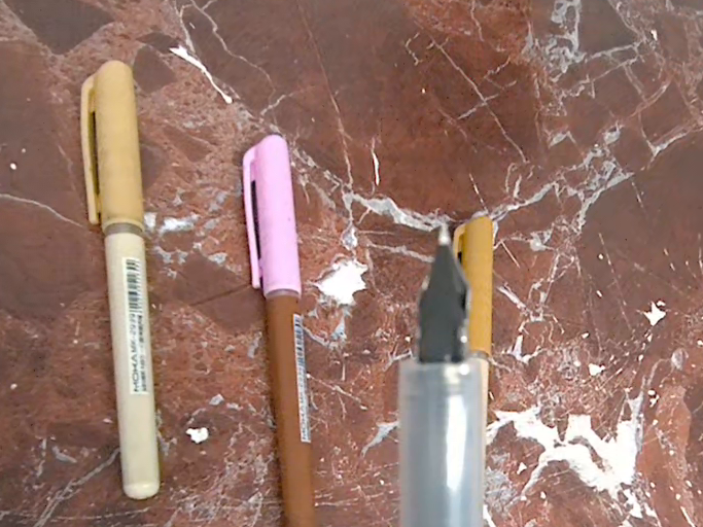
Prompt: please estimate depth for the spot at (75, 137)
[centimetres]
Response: 26.5 cm.

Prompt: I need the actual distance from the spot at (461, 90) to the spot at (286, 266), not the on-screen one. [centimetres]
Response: Close to 13.1 cm.

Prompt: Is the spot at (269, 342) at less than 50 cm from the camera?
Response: Yes.

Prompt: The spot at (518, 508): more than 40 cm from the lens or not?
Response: No.

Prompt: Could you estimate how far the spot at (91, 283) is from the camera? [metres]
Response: It's about 0.245 m away.

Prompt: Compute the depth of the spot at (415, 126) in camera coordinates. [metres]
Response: Somewhere near 0.318 m.

